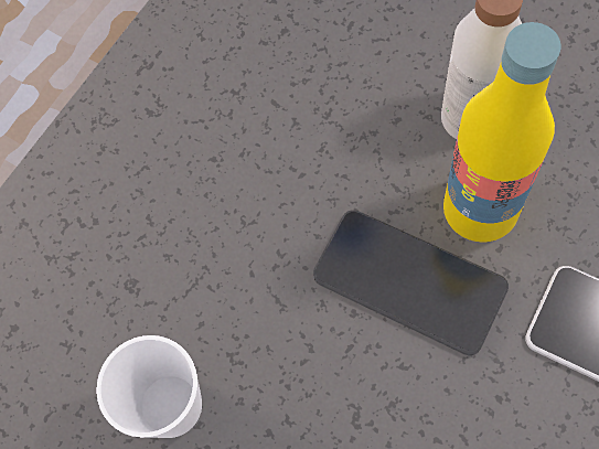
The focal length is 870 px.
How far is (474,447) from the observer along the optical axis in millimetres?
630

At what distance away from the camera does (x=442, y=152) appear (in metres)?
0.719

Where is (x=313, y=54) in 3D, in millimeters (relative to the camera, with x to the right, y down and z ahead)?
(13, -149, 763)

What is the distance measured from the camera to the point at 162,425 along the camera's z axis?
0.647 m

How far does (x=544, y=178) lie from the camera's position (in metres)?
0.704

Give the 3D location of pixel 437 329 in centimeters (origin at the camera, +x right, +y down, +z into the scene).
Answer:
(10.4, 7.9, 65.6)

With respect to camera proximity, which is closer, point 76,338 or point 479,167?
point 479,167

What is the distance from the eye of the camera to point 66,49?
1.704m

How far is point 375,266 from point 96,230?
23.2 centimetres

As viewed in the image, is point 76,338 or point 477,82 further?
point 76,338

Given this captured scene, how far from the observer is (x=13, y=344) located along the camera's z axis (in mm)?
683

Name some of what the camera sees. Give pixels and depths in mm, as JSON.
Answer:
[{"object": "cup", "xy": [149, 388], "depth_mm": 658}, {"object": "bottle", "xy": [503, 138], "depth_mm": 543}, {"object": "phone", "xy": [412, 281], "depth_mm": 671}]

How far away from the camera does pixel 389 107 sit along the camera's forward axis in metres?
0.738

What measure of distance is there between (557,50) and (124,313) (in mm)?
386

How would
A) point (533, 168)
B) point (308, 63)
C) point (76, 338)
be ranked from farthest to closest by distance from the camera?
point (308, 63) > point (76, 338) > point (533, 168)

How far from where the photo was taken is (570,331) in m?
0.648

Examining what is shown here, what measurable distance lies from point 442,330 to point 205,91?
29.1 centimetres

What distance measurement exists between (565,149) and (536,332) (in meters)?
0.160
